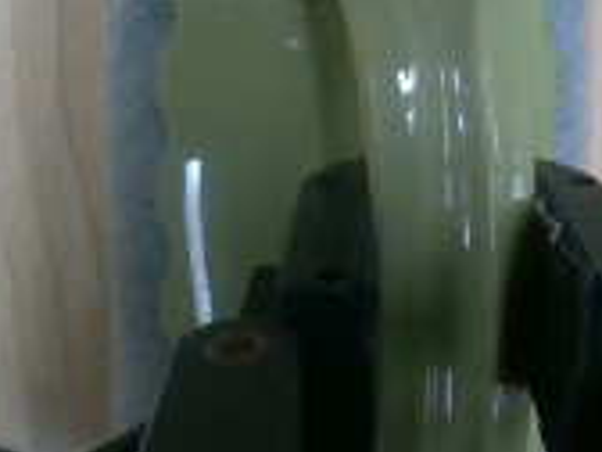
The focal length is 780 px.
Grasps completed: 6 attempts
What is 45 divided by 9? 45 divided by 9 is 5.
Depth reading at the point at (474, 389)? About 0.089 m.
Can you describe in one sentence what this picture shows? A black gripper has its jaws on either side of a glossy yellow-green curved piece, with a wavy-edged part of the same colour behind it and light wood at the side.
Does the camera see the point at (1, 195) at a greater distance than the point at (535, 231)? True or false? True.
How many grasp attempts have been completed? 6 grasp attempts have been completed.
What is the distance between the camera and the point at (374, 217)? About 0.089 m.
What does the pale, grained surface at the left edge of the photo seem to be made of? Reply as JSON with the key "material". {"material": "wood"}
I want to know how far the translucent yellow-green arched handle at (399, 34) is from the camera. About 0.088 m.
